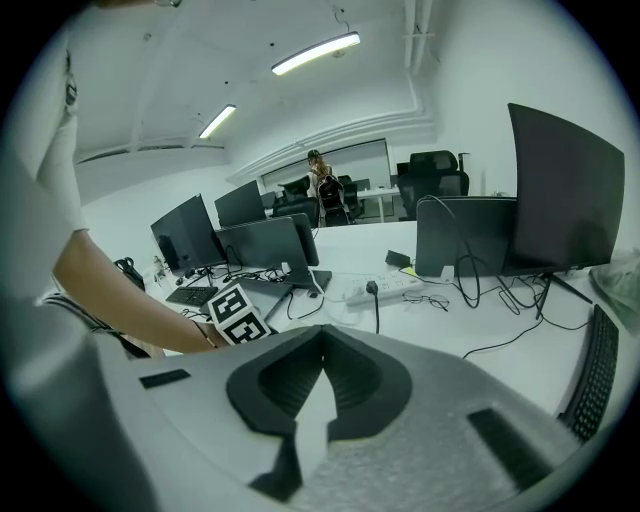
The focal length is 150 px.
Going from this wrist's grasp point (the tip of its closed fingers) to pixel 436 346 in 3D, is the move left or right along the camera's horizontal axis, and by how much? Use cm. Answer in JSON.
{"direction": "right", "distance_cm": 26.2}

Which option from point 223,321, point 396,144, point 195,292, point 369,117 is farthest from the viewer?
point 396,144

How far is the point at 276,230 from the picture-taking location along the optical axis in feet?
1.970

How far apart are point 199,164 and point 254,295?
16.464 feet

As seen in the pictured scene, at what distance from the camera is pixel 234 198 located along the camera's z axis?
2.996 feet

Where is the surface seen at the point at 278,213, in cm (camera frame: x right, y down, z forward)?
(-44.6, -40.4, 153.6)

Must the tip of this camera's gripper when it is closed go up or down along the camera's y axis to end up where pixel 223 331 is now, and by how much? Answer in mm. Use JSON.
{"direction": "down", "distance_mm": 64}

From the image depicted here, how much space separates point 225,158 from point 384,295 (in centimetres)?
584.0

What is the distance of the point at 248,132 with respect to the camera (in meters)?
3.405

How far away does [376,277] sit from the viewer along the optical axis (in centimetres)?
47.4

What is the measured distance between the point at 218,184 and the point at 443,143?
222.68 inches

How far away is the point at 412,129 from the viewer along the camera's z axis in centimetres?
220.9

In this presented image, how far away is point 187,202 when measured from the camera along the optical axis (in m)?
0.578

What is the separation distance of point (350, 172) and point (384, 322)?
3.654 meters

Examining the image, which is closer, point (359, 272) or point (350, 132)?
point (359, 272)

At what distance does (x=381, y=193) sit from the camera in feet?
8.300

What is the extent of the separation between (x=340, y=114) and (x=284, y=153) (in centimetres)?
151.2

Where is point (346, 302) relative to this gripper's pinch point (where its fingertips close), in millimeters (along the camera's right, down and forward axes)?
(85, 100, 330)

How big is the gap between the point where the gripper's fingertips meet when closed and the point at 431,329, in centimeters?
35.7

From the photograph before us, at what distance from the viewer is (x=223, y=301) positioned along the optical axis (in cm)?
21.8

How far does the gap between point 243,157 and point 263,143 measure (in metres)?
0.927

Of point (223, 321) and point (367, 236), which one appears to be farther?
point (367, 236)

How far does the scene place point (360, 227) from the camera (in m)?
1.052

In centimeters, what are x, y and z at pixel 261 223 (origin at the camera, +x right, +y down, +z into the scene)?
(-25.3, -12.0, 61.4)

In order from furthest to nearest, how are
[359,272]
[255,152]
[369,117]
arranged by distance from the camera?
[255,152] > [369,117] > [359,272]

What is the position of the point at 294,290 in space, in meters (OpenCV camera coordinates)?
(-0.101, 0.150, 0.566)
